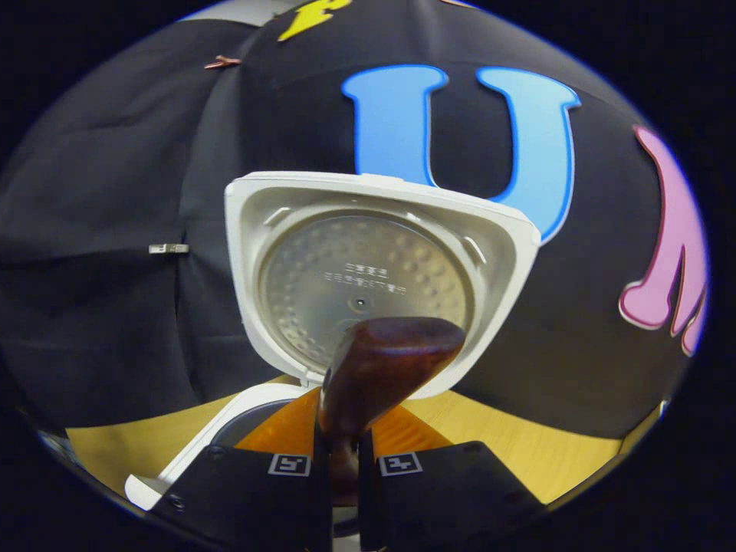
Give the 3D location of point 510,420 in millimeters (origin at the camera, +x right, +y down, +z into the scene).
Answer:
(310, 328, 361)

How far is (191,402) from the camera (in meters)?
0.536

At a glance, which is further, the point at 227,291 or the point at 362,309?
the point at 227,291

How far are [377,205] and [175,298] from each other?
2.032 feet

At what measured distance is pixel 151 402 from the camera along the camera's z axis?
0.415 meters

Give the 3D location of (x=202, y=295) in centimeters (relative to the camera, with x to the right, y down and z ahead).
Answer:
(-41.6, 5.4, 51.7)

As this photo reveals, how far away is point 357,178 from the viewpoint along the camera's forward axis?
0.508 feet

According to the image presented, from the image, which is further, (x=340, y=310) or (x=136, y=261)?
(x=136, y=261)

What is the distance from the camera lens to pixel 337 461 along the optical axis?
0.232 feet

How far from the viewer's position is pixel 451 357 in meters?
0.066

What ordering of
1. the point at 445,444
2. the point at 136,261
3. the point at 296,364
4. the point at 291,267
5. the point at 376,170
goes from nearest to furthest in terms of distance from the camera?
the point at 445,444, the point at 291,267, the point at 296,364, the point at 376,170, the point at 136,261

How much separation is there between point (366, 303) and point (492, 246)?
108 mm

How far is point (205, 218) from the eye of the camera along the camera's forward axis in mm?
470

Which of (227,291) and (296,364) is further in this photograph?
(227,291)

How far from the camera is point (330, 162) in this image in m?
0.357

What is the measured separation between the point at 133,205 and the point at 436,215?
629 mm

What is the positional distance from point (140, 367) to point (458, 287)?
2.530ft

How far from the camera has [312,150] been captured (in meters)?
0.363

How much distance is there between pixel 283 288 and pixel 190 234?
45.8 centimetres

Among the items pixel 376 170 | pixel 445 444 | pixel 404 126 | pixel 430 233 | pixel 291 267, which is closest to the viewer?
pixel 445 444

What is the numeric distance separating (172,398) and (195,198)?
672 millimetres

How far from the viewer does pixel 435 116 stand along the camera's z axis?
0.243 meters

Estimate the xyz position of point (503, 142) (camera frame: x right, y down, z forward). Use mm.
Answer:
(166, -175, 216)
